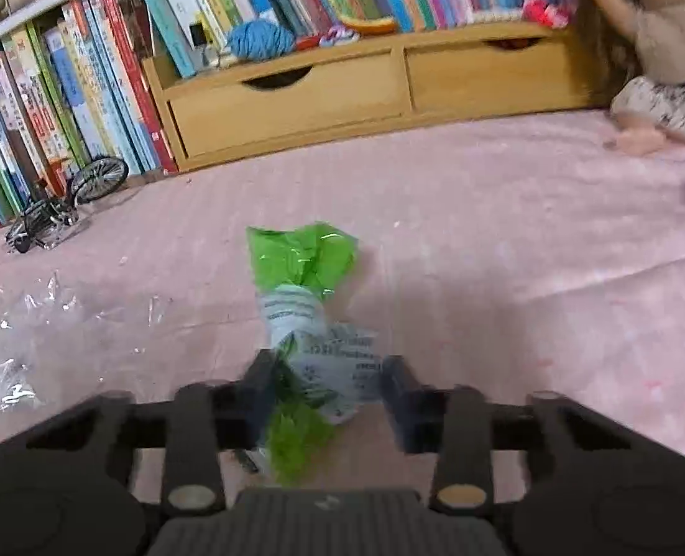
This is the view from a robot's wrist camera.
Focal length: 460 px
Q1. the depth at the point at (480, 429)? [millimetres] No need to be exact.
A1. 77

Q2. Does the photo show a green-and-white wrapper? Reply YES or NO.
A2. YES

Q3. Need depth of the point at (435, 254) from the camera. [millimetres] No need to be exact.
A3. 258

